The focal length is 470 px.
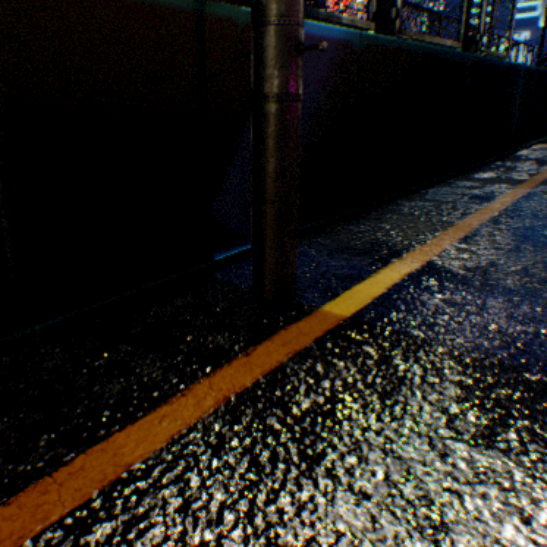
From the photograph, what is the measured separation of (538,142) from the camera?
31.4 feet

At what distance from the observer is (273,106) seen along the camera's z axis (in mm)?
1840

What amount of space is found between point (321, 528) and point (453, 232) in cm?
268

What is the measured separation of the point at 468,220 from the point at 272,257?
218cm

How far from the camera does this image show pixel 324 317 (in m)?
2.02

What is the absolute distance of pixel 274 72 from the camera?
5.90ft

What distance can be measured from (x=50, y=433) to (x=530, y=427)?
1311 millimetres

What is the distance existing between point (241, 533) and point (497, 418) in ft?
2.69

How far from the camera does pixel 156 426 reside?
1314mm

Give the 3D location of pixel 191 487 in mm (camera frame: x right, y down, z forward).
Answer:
(-204, 501, 1119)

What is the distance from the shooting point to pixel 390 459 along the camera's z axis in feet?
4.12

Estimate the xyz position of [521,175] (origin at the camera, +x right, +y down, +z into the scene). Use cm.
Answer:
(279, -116, 582)

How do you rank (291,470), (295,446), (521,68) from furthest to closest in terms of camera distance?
(521,68) > (295,446) > (291,470)

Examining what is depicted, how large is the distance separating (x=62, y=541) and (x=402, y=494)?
2.46ft

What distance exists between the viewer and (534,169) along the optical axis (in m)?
6.28

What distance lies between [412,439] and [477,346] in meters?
0.64

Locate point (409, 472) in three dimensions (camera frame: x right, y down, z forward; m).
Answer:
(0.31, 0.47, 1.22)

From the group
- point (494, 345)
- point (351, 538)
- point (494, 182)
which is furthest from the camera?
point (494, 182)

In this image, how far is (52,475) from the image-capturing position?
112 centimetres

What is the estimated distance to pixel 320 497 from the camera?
1.12 metres

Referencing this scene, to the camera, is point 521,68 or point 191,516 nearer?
point 191,516

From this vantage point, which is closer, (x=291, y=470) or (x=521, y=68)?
(x=291, y=470)
